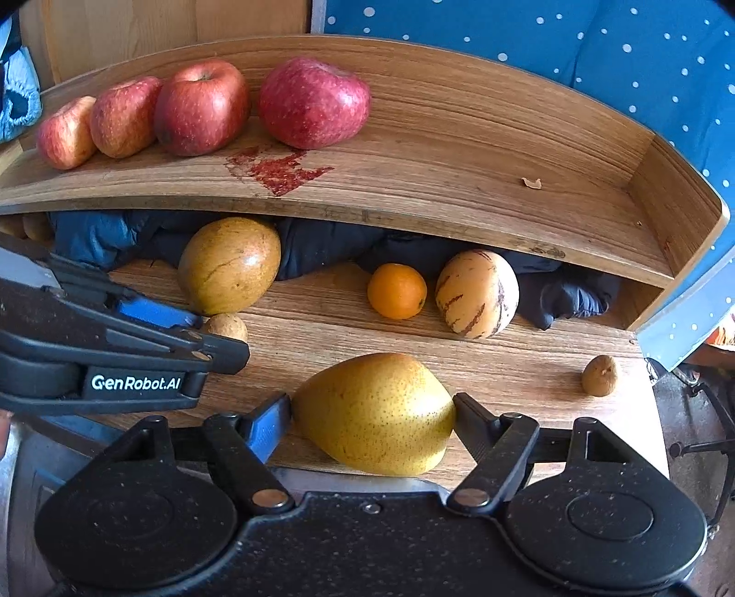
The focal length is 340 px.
Prompt: What's the camera depth reading for the spot at (180, 312) in centimetres? Roughly is fine. Number only.
Response: 17

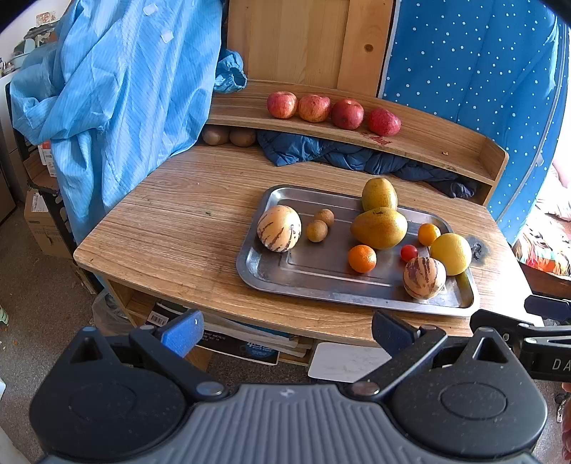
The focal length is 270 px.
Prompt: What's the camera depth reading for the spot at (441, 124) in centimetres? Roughly is fine. Number only.
Response: 47

